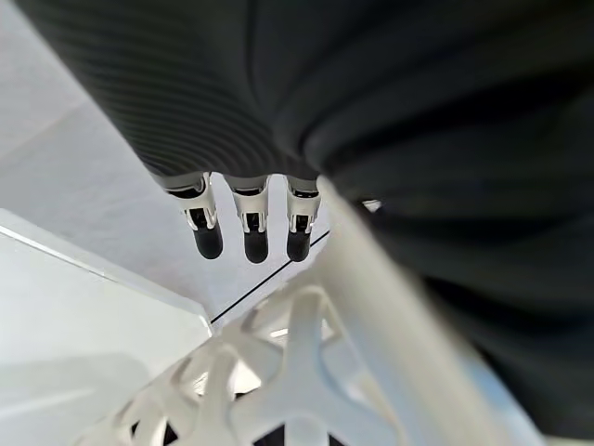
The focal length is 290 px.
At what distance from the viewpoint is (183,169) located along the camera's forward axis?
3.63 inches

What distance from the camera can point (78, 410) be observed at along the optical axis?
15.1 centimetres

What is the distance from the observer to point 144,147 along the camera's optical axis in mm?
85

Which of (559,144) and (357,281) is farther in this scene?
(357,281)

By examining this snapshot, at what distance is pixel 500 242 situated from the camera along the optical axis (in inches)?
2.26

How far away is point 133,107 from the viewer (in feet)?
0.231

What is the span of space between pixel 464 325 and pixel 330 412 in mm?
37

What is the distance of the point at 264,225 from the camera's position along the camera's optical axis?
0.166 meters

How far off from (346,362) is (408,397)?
0.016 meters

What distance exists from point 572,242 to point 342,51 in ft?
0.174

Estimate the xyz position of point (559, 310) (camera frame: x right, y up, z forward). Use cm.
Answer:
(4.9, -1.4, 5.6)

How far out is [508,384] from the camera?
0.208 feet

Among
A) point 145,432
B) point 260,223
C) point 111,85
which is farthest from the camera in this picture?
point 260,223

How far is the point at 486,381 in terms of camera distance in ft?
0.211

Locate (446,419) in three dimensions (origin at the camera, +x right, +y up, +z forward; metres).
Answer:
(0.033, -0.041, 0.067)

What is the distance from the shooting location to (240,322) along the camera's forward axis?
98mm

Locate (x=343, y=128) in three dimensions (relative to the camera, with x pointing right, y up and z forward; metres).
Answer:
(0.008, 0.023, 0.061)

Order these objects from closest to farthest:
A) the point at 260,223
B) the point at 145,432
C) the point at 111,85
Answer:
1. the point at 111,85
2. the point at 145,432
3. the point at 260,223

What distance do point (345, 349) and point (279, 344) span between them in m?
0.022

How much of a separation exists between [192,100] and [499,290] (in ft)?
0.259

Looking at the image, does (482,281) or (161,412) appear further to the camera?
(161,412)
